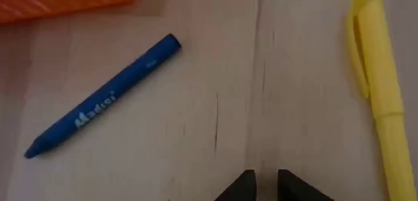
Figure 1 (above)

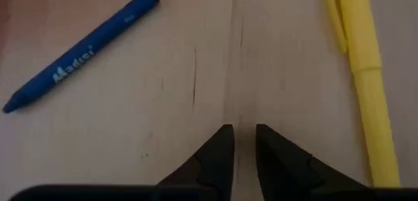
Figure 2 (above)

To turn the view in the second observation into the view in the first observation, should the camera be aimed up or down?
up
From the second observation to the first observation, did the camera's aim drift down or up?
up
